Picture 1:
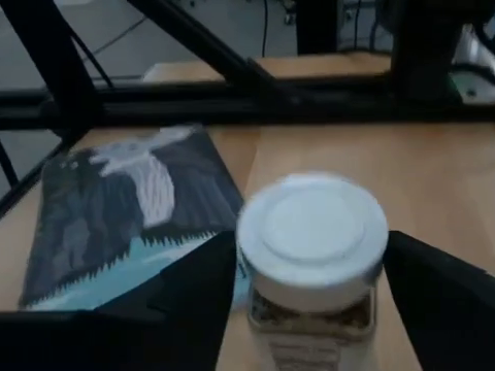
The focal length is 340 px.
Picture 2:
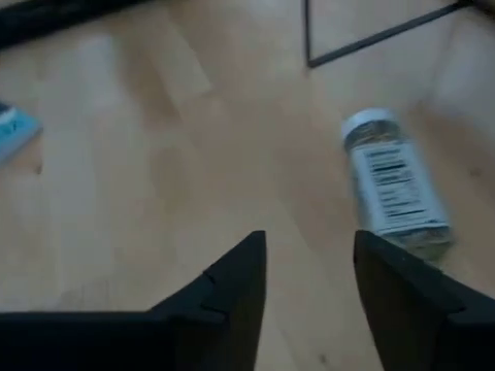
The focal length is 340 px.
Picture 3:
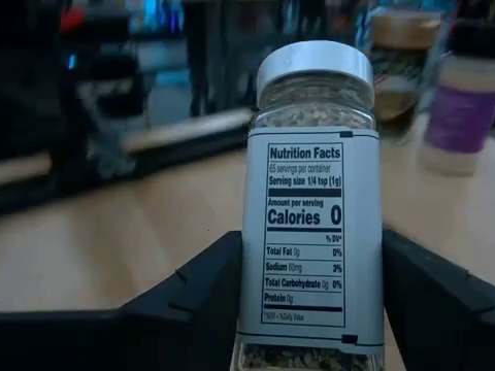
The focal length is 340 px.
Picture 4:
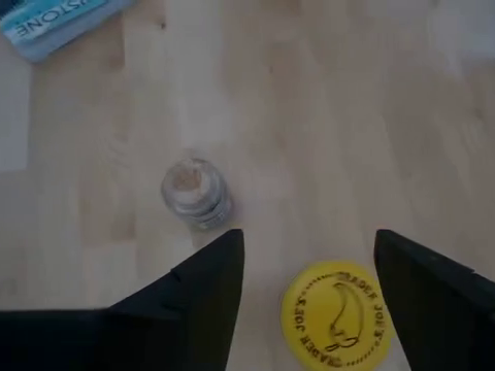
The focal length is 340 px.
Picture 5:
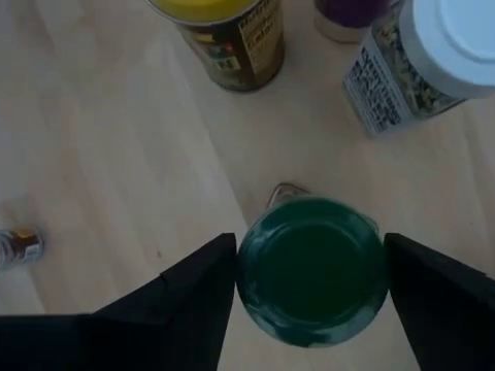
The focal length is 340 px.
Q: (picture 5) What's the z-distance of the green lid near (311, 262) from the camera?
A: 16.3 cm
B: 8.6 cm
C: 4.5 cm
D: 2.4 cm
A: B
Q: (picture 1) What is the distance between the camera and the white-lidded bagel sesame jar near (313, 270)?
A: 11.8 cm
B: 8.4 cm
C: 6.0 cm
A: B
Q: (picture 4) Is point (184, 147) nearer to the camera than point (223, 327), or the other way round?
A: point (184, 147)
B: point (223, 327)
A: B
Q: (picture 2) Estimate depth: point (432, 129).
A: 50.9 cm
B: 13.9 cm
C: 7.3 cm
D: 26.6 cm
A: D
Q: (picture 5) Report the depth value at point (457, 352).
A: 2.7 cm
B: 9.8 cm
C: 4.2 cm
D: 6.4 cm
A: D
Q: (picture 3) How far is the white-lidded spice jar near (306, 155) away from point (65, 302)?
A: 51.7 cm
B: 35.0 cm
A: B
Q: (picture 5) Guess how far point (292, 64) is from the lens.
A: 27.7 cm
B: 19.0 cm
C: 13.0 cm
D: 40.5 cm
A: B
